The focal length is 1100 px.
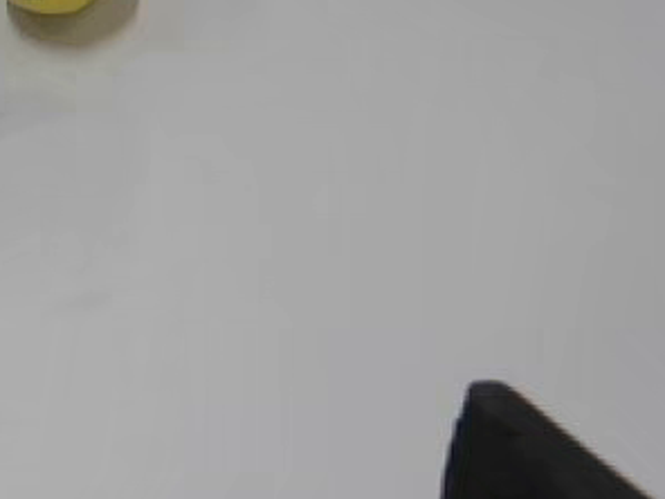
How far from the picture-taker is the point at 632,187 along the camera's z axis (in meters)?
0.461

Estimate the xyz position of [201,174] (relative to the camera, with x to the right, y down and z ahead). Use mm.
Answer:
(-52, -30, 438)

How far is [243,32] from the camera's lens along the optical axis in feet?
1.612

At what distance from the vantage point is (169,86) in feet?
1.527

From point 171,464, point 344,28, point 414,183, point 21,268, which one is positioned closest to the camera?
point 171,464

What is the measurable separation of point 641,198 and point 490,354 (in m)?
0.103

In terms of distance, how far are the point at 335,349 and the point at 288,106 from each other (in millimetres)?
121

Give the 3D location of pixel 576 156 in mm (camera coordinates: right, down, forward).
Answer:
(98, -38, 468)

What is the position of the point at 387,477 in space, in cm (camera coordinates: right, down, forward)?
(1.8, 7.5, 36.7)

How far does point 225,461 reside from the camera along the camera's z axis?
362mm

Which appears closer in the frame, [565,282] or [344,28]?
[565,282]

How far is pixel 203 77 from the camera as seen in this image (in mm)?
472

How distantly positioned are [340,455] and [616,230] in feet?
0.496

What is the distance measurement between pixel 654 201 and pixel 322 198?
13.1cm

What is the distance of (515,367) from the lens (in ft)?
1.314

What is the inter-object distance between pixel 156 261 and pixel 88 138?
0.227 ft

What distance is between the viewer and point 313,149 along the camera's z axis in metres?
0.453

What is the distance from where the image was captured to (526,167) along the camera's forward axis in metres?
0.461

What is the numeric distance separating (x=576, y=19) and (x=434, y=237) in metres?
0.151

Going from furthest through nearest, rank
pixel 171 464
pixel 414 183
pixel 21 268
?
pixel 414 183
pixel 21 268
pixel 171 464

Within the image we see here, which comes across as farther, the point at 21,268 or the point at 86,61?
the point at 86,61

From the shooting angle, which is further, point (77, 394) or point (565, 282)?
point (565, 282)

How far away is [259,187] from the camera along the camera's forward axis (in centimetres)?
43.7
